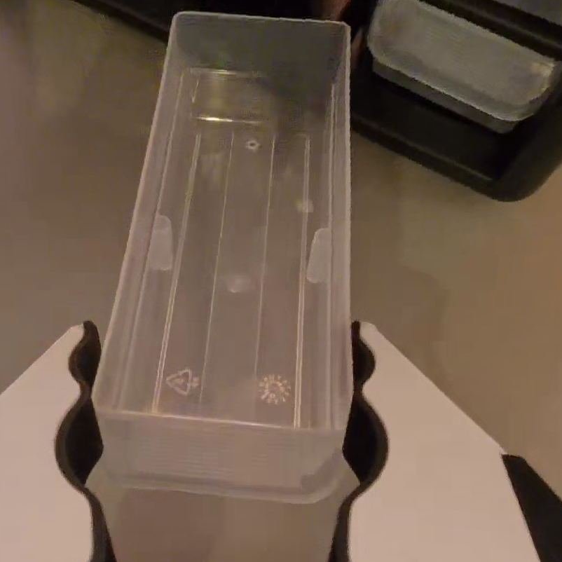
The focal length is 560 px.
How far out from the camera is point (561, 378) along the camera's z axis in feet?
0.680

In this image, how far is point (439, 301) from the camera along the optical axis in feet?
0.710

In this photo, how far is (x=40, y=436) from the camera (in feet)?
0.282

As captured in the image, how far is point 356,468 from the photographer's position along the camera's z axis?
0.108 meters

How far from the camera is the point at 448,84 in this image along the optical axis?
7.42 inches

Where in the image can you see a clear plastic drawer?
(235, 246)

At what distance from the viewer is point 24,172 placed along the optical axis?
0.768 feet

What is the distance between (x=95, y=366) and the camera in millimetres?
122

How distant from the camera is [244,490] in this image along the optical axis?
11.7cm
